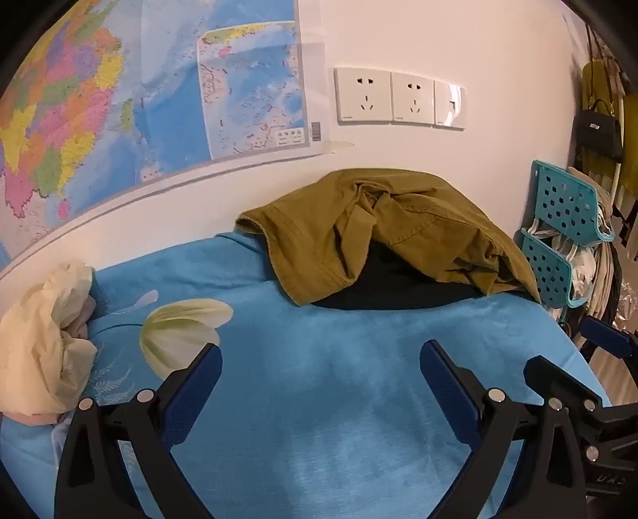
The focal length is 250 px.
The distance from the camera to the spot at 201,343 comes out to 24.9 cm.
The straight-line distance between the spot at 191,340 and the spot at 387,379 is 21.8 cm.
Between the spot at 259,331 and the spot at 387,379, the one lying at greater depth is the spot at 259,331.
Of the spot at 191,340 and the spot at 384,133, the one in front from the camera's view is the spot at 191,340.
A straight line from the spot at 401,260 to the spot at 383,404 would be 16.8 cm long.
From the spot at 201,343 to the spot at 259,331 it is 7.1 cm.
